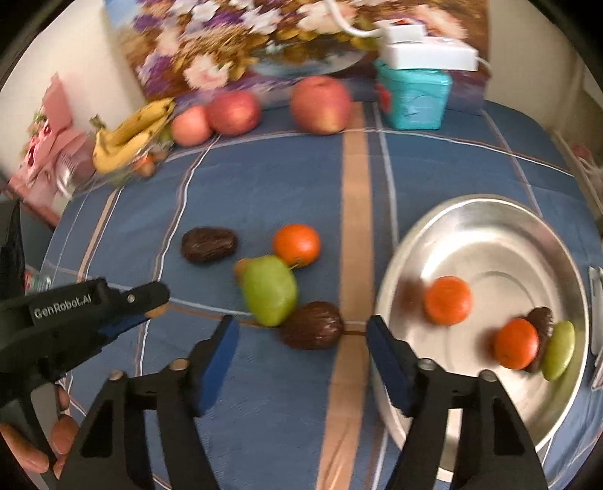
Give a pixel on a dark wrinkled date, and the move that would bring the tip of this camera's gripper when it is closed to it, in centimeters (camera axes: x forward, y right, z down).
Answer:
[312, 325], offset (1.5, 0.6, 0.6)

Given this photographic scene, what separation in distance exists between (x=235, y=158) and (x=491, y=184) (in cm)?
30.6

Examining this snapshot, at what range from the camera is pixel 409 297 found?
15.2 centimetres

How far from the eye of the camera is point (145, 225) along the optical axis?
258 mm

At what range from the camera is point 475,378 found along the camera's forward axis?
0.061m

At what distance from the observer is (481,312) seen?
0.142m

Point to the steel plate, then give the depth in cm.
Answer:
(490,234), 15.6 cm

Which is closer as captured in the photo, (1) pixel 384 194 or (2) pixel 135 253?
(1) pixel 384 194

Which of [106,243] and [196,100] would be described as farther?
[196,100]

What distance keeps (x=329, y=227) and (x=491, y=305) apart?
158 millimetres

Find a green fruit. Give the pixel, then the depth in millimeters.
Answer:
(268, 289), 151 millimeters

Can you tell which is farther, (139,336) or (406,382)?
(139,336)

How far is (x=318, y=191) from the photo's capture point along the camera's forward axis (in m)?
0.211

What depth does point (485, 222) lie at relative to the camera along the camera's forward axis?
154mm

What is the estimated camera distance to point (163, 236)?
240 millimetres

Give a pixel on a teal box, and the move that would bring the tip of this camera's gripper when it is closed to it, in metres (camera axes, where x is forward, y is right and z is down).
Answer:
(413, 98), offset (0.061, 0.125, -0.216)

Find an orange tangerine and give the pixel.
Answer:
[297, 245]

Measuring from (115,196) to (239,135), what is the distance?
26.8 cm

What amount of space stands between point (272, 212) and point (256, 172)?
63mm

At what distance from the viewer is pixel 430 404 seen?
52 millimetres

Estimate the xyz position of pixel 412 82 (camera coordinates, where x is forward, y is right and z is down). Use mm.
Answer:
(170, 119, -187)

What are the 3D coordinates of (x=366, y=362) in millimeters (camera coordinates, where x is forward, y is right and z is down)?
(149, 47, 74)
